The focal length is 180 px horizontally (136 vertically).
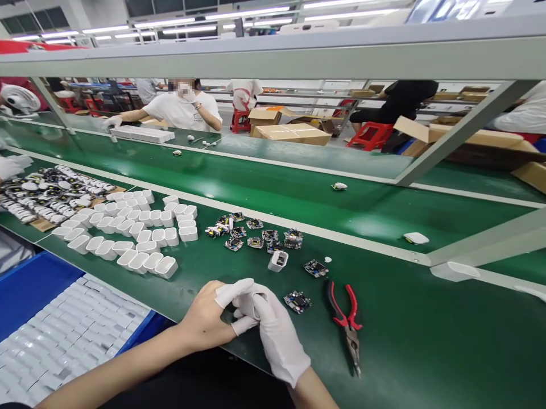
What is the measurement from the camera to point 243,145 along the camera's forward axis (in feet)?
3.33

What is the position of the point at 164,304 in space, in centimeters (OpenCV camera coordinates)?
(-20.2, 25.4, 29.7)

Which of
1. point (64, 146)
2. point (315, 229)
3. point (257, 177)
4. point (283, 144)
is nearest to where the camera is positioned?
point (315, 229)

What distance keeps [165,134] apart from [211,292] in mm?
1126

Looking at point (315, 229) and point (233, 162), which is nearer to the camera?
point (315, 229)

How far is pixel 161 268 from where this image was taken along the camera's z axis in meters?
0.31

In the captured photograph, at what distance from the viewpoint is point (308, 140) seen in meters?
1.52

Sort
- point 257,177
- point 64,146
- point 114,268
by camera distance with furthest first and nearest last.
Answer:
point 64,146, point 257,177, point 114,268

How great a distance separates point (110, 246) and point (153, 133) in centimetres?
98.5

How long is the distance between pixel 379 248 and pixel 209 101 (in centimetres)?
126.7

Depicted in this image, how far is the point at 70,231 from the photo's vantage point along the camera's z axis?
30.9cm

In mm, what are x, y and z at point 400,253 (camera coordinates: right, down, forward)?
(288, 158, 551)

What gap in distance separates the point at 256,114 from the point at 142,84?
200.8 cm

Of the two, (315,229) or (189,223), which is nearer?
(189,223)

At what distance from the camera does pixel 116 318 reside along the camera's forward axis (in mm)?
511

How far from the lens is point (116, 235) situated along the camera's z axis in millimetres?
382

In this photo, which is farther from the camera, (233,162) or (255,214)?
(233,162)

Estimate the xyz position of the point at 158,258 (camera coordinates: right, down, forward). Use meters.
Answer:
(-0.229, 0.149, 0.319)

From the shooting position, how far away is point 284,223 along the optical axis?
534 mm

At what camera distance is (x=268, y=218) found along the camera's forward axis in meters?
0.54

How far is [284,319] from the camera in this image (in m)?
0.26

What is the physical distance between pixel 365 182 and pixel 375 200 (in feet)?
0.45

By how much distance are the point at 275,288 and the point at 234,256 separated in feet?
0.38
